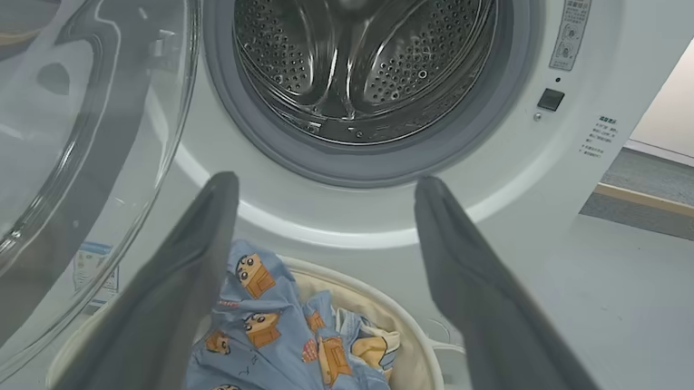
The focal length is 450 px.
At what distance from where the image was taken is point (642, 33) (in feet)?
1.342

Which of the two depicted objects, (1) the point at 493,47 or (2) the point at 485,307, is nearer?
(2) the point at 485,307

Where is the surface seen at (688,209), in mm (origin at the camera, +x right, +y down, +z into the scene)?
(1008, 42, 1332)

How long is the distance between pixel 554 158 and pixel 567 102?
0.204 ft

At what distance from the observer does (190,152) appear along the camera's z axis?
49.5 cm

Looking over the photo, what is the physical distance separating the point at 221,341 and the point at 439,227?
1.511 feet

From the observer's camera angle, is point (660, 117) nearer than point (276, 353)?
No

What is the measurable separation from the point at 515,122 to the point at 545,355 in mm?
459

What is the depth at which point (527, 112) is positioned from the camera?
1.567 ft

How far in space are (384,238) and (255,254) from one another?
0.161 m

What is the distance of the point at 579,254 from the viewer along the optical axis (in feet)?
3.814

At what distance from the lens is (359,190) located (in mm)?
539

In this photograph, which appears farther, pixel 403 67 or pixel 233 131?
pixel 403 67

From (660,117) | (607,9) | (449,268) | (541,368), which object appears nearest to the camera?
(541,368)

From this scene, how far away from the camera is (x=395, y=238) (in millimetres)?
566

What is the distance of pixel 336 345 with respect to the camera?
0.455m

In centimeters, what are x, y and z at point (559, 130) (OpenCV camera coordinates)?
(23.1, -7.0, 48.5)

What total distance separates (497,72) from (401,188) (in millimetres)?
171

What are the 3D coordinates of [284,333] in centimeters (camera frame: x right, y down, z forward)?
(-6.4, 13.8, 46.8)

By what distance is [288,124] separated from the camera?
0.487 m

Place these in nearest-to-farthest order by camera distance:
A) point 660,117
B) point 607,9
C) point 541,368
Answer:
point 541,368 < point 607,9 < point 660,117

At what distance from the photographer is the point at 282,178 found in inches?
20.68

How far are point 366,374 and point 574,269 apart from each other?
82.1 centimetres
